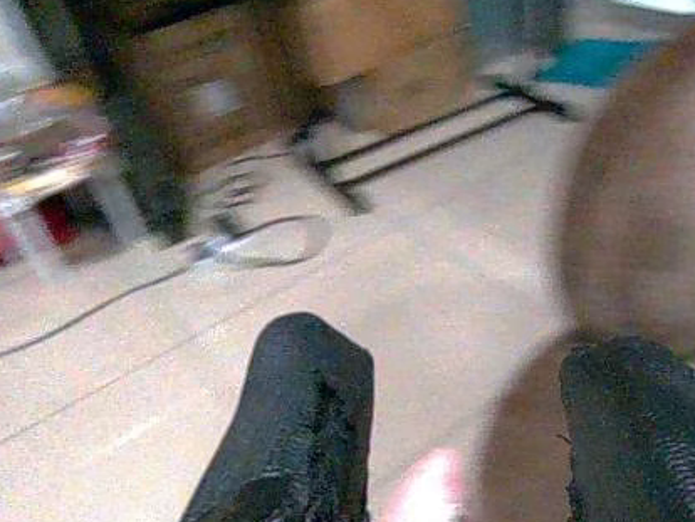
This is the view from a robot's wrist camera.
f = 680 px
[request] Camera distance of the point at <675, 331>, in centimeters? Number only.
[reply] 57.3
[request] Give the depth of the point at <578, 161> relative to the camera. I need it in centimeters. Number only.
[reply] 59.0
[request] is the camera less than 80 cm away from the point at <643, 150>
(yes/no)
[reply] Yes.
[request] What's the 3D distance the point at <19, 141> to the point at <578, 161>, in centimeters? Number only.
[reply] 121.1
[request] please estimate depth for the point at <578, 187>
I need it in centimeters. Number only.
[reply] 58.7
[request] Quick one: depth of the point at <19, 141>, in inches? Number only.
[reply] 56.7
